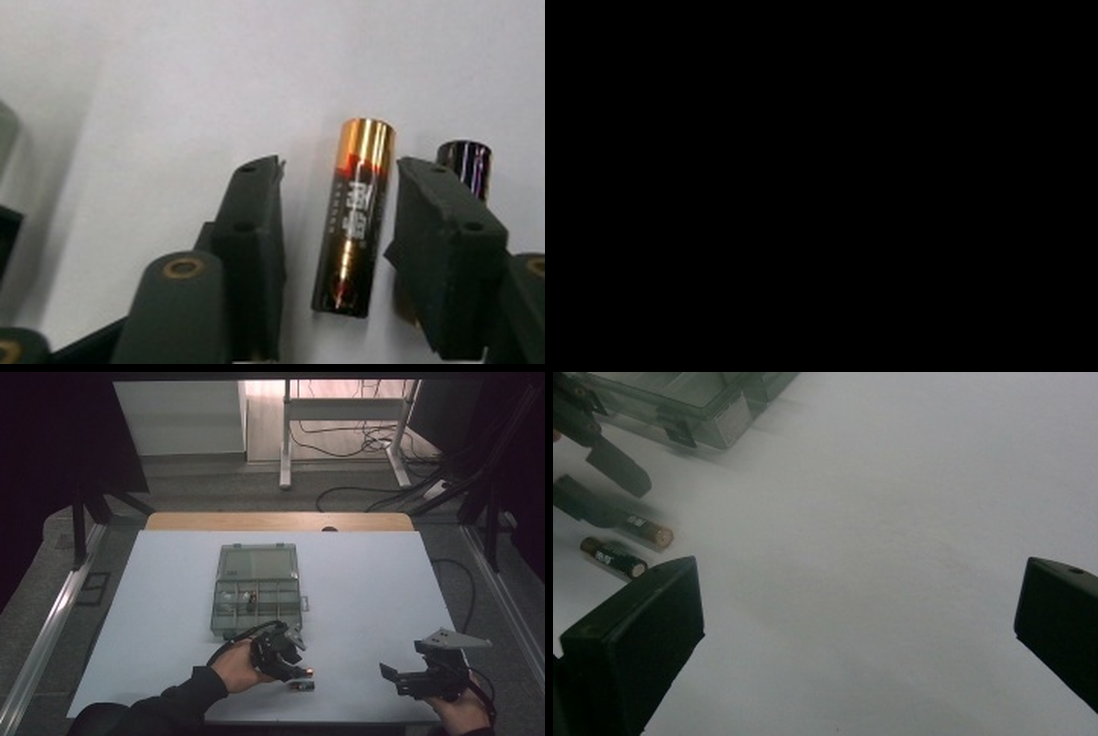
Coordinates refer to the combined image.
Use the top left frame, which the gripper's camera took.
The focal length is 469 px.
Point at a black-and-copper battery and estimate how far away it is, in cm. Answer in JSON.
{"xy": [352, 216], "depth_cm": 11.3}
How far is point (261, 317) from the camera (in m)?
0.09
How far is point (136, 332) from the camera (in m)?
0.06
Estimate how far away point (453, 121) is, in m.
0.14
